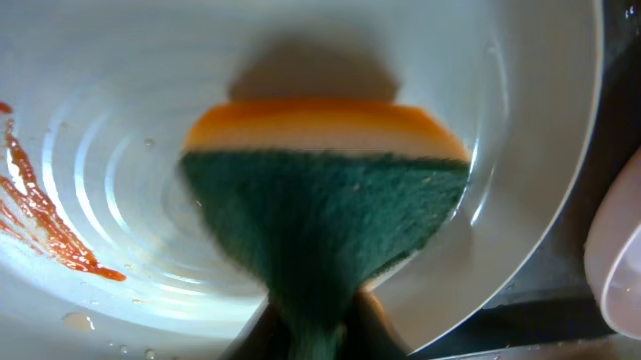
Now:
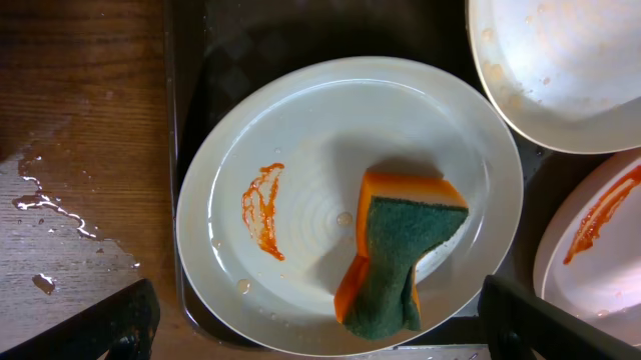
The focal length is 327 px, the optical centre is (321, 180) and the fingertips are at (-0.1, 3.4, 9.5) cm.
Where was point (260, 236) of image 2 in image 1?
[54, 250]
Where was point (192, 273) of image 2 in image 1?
out of view
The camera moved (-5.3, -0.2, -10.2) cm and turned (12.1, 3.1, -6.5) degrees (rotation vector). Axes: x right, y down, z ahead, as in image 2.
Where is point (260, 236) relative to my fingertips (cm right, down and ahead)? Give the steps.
Match in image 1: (54, 250)
Lens distortion: small
Corrected for the turn = (54, 250) rotated by (-12.1, -3.1, 6.5) degrees = (-7, 296)
Shift in x = -7 - 260 = -267 px
Pixels from centre = -7 - 321 = -328 px
Depth = (focal length * move right - pixels from centre * move ahead) / shift = (327 * (-5.3) - (-328) * (-10.2)) / (-267) = (-1733.1 - 3345.6) / (-267) = -5078.7 / (-267) = 19.0 cm
Right of the camera = (x - centre x) * depth / focal length = (260 - 321) * 19.0 / 327 = -3.5 cm
Down from the camera = (y - centre y) * depth / focal length = (236 - 180) * 19.0 / 327 = 3.3 cm
From the fingertips = (right, down, depth) - fingertips = (-3.5, 3.3, 19.0) - (-0.1, 3.4, 9.5) = (-3.4, -0.1, 9.5) cm
If I closed now, would that point be between the fingertips? no
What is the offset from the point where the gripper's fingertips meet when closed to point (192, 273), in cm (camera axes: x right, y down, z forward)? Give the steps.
Match in image 1: out of view, so can't triangulate
Depth: about 17.3 cm
Right of the camera = (x - centre x) * depth / focal length = (192 - 321) * 17.3 / 327 = -6.8 cm
Down from the camera = (y - centre y) * depth / focal length = (273 - 180) * 17.3 / 327 = 4.9 cm
From the fingertips = (right, down, depth) - fingertips = (-6.8, 4.9, 17.3) - (-0.1, 3.4, 9.5) = (-6.7, 1.5, 7.8) cm
If I closed now, would that point be between the fingertips? no
